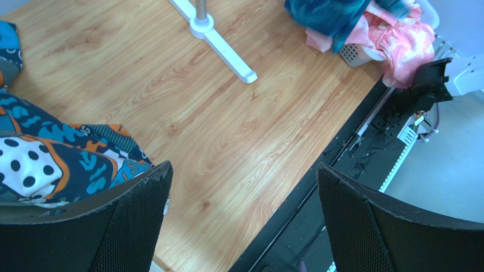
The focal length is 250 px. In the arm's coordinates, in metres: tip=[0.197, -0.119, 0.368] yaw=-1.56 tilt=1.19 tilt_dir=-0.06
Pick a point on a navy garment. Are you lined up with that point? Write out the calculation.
Navy garment: pixel (56, 158)
Spot straight below the gripper: (215, 201)
Offset right in the image ≈ -0.176 m
Offset up in the image ≈ 0.028 m
Image right, in the arm's axes = (cos(yaw), sin(yaw)) = (cos(-1.56), sin(-1.56)) = (0.011, -1.000)
Image up, in the arm's axes = (-sin(yaw), cos(yaw)) = (1.000, 0.011)
Move = offset right × image right + offset up × image up = -0.176 × (0.011, -1.000) + 0.028 × (1.000, 0.011) = (0.026, 0.176) m
Target = tip + move = (0.197, -0.119) + (0.026, 0.176) = (0.223, 0.057) m
Length of the move = √(0.026² + 0.176²) = 0.178 m
Lined up (within 0.02 m)? 0.178 ≥ 0.02, so no
